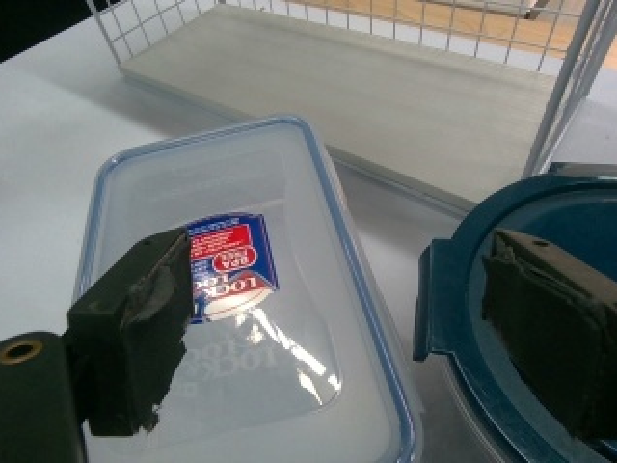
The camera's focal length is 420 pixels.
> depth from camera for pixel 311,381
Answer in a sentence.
I'd say 14.4 centimetres.
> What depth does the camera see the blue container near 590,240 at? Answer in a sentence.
The camera is 17.9 centimetres from the blue container near 590,240.
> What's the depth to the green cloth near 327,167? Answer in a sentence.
I can't tell, because I don't see any green cloth.
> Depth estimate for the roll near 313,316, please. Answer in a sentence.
I don't see any roll in this image.
